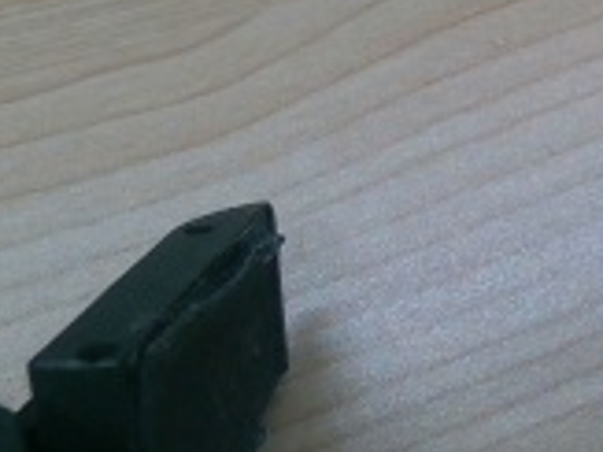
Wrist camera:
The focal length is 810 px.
estimated depth of the spot at [35, 131]: 139 mm
the spot at [190, 335] z distance from camera: 74 mm
the spot at [504, 272] z distance from camera: 112 mm
the spot at [190, 194] camera depth: 128 mm
